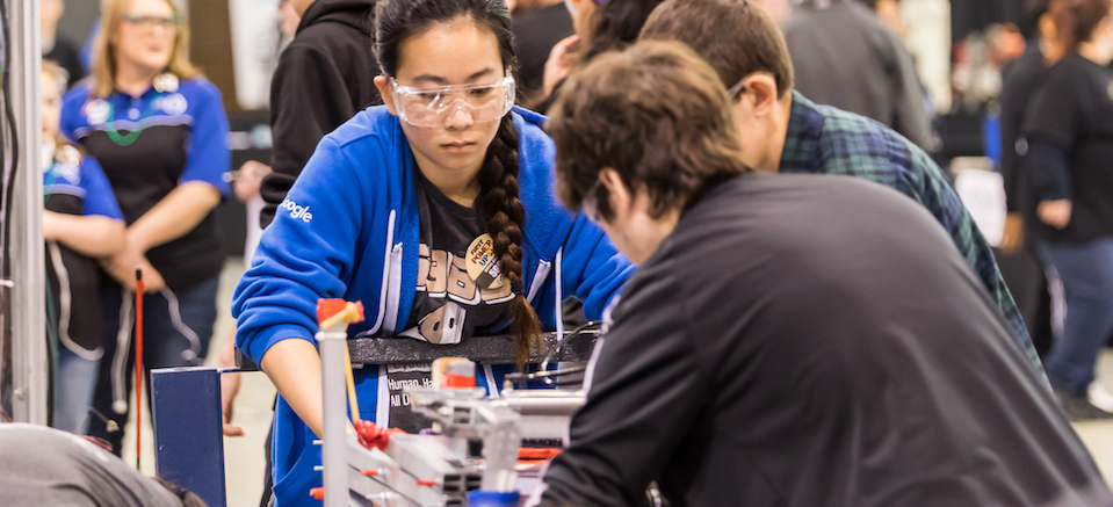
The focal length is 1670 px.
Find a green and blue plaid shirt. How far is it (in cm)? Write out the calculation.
Pixel: (896, 173)
Edges: (794, 99), (1040, 368)
Size in the image = √((1040 − 794)² + (368 − 99)²) = 365 px
Actual size ≈ 47.3 cm
Depth = focal length × actual size / size in the image = 1670 × 47.3 / 365 = 216.4 cm
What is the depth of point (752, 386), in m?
1.71
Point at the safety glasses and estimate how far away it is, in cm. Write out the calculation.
Pixel: (453, 102)
Edges: (395, 106), (513, 99)
Size in the image = √((513 − 395)² + (106 − 99)²) = 118 px
Actual size ≈ 15.4 cm
Depth = focal length × actual size / size in the image = 1670 × 15.4 / 118 = 217.9 cm
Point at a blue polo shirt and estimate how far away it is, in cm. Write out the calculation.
Pixel: (159, 161)
Edges: (120, 92), (215, 275)
Size in the image = √((215 − 120)² + (275 − 92)²) = 206 px
Actual size ≈ 47.3 cm
Depth = focal length × actual size / size in the image = 1670 × 47.3 / 206 = 383.5 cm
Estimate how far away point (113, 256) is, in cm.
369.3
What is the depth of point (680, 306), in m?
1.72
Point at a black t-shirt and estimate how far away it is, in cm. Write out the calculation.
Pixel: (442, 294)
Edges: (419, 428), (459, 203)
Size in the image = √((459 − 419)² + (428 − 203)²) = 229 px
Actual size ≈ 30.7 cm
Depth = focal length × actual size / size in the image = 1670 × 30.7 / 229 = 223.9 cm
